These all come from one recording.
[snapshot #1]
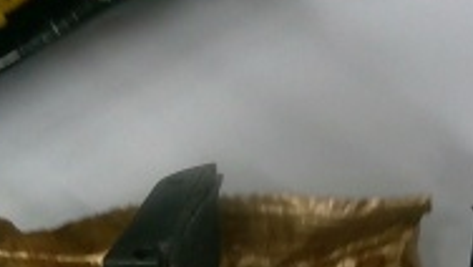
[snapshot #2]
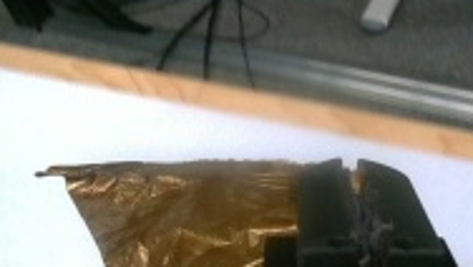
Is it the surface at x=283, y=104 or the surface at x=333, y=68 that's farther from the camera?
surface at x=333, y=68
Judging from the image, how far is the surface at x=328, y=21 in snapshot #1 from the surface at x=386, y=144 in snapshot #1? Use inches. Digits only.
1.4
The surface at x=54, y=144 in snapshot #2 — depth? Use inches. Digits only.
15.8
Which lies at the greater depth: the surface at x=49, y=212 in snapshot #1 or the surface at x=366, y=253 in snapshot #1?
surface at x=49, y=212 in snapshot #1
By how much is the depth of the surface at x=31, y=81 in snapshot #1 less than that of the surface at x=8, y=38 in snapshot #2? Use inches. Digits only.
60.1
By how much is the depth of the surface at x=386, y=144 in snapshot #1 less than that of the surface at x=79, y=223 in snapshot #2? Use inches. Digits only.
8.8
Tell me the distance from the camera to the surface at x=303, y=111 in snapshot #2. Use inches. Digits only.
15.8
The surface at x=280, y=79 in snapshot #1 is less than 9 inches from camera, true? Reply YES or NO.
YES
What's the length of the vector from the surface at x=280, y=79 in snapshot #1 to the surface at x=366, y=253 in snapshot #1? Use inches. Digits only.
2.0
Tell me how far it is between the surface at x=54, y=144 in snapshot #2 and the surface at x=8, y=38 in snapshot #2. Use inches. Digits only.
55.0
